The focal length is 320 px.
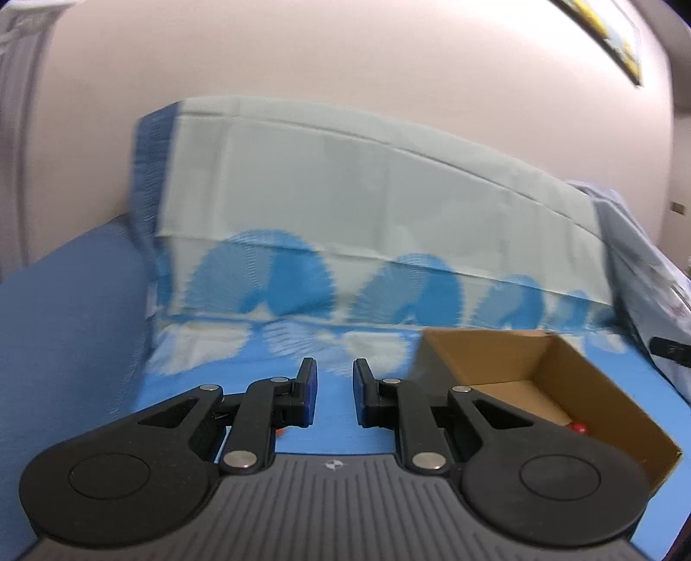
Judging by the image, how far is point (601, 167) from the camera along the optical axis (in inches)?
35.15

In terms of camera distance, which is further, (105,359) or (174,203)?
(174,203)

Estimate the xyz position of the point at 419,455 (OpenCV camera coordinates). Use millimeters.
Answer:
(18, 37, 63)

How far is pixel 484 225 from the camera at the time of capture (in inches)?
25.88

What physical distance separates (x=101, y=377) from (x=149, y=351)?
192mm

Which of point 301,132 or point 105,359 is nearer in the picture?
point 105,359

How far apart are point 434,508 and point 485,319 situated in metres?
0.746

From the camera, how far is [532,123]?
30.22 inches

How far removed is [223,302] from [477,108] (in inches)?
31.47

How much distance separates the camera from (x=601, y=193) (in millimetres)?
800

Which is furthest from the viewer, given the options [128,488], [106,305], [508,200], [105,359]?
[508,200]

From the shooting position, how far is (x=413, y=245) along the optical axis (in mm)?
615

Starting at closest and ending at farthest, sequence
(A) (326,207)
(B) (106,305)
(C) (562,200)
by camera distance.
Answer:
1. (B) (106,305)
2. (A) (326,207)
3. (C) (562,200)

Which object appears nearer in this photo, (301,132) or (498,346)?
(498,346)

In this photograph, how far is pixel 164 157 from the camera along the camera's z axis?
0.468 metres

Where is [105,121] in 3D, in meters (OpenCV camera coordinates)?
(-0.540, -0.390, 0.528)

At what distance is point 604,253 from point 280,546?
3.999ft

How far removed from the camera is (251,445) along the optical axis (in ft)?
0.206

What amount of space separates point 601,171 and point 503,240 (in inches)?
31.41

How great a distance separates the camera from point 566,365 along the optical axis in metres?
0.429

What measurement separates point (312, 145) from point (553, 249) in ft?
2.231

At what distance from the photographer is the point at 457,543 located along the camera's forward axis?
37 mm

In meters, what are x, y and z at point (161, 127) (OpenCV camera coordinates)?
(-0.305, -0.281, 0.449)
